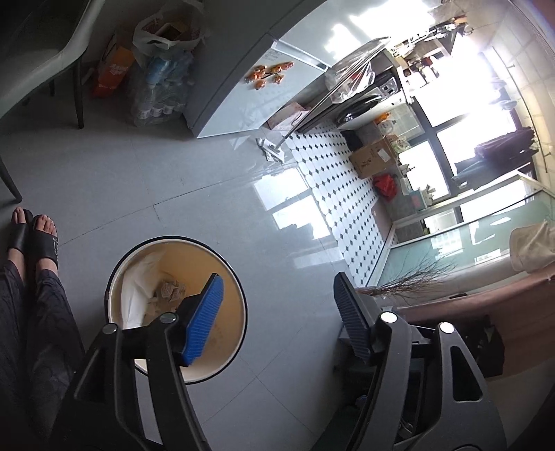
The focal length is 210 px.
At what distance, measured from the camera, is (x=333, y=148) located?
189.7cm

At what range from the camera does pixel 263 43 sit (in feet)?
1.634

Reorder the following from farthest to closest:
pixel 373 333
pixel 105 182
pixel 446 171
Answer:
pixel 446 171 > pixel 105 182 > pixel 373 333

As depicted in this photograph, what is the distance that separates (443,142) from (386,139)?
2.707ft

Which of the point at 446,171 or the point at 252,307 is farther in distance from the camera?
the point at 446,171

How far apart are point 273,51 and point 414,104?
2.323m

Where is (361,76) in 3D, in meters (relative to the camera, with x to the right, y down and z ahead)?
(0.493, -0.845, 0.951)

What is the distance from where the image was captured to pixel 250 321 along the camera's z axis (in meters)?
0.810

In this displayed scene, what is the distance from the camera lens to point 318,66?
2.408 feet

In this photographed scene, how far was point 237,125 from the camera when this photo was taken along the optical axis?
0.972 m

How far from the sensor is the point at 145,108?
2.072ft

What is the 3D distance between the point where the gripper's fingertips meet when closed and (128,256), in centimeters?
24.9

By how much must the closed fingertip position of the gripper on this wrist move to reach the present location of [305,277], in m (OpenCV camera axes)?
(0.152, 0.259, 0.983)

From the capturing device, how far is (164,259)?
0.338m

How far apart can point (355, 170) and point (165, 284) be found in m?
2.122

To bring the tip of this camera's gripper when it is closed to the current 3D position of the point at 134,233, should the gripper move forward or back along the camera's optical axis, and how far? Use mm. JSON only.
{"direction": "forward", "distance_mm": 474}

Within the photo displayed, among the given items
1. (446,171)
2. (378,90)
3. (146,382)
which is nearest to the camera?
(146,382)

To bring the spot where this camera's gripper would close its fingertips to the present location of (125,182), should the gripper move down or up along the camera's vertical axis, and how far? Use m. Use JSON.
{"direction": "up", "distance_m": 0.178}

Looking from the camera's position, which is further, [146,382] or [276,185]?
[276,185]

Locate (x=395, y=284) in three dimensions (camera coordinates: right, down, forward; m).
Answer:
(0.727, 0.379, 1.128)

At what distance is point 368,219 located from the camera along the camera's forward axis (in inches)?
76.23

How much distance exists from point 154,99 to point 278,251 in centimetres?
88.1

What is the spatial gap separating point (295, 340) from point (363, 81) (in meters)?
1.475

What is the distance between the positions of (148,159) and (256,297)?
72.4 centimetres

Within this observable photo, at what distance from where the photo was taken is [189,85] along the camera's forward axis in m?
0.692

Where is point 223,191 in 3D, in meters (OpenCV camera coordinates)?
(-0.234, -0.136, 0.915)

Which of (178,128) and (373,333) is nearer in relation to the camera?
(373,333)
